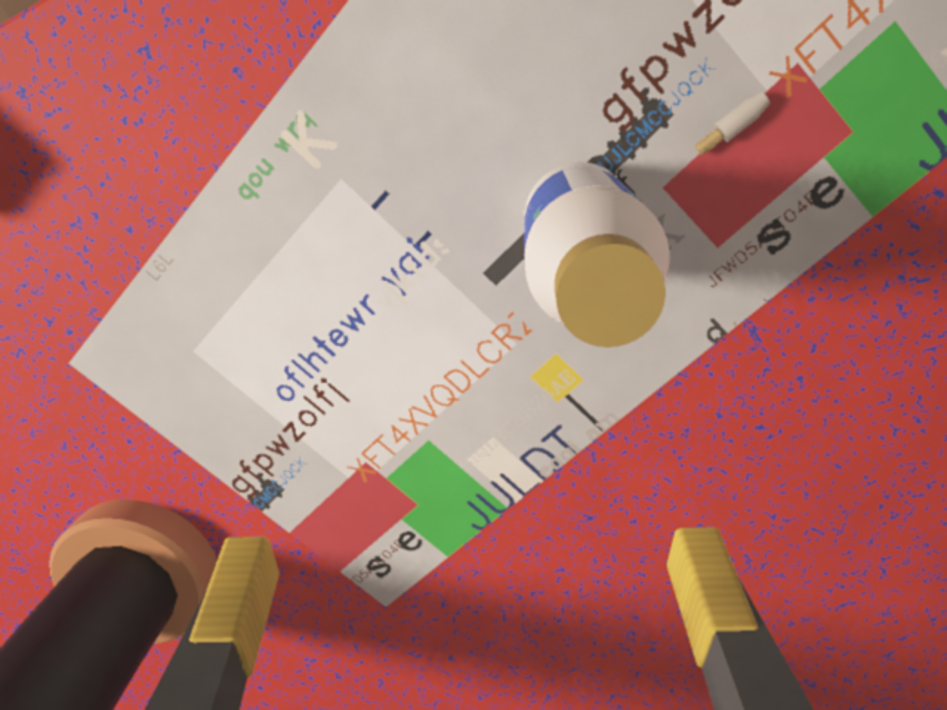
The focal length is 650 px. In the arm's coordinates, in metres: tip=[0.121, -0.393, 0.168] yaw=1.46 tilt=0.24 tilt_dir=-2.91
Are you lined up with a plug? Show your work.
Plug: at (734, 122)
Going straight down, the gripper lands at: (503, 262)
Gap right in the image ≈ 0.093 m
Gap up in the image ≈ 0.061 m
Image right, in the arm's axes = (cos(yaw), sin(yaw)) = (cos(1.46), sin(1.46)) = (0.111, 0.994)
Image up, in the arm's axes = (-sin(yaw), cos(yaw)) = (-0.994, 0.111)
Move = gap right · image right + gap up · image up = 0.093 · (0.111, 0.994) + 0.061 · (-0.994, 0.111) = (-0.050, 0.099) m
Target = tip + move = (0.121, -0.393) + (-0.050, 0.099) = (0.071, -0.294) m
Length of the move = √((-0.050)² + 0.099²) = 0.111 m
Lined up (within 0.02 m)? 0.111 ≥ 0.02, so no
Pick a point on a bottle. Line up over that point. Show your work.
Bottle: at (595, 255)
Going straight down, the gripper lands at: (503, 262)
Gap right in the image ≈ 0.027 m
Gap up in the image ≈ 0.033 m
Image right, in the arm's axes = (cos(yaw), sin(yaw)) = (cos(1.46), sin(1.46)) = (0.111, 0.994)
Image up, in the arm's axes = (-sin(yaw), cos(yaw)) = (-0.994, 0.111)
Move = gap right · image right + gap up · image up = 0.027 · (0.111, 0.994) + 0.033 · (-0.994, 0.111) = (-0.030, 0.031) m
Target = tip + move = (0.121, -0.393) + (-0.030, 0.031) = (0.091, -0.362) m
Length of the move = √((-0.030)² + 0.031²) = 0.043 m
Already lined up (within 0.02 m)? 0.043 ≥ 0.02, so no
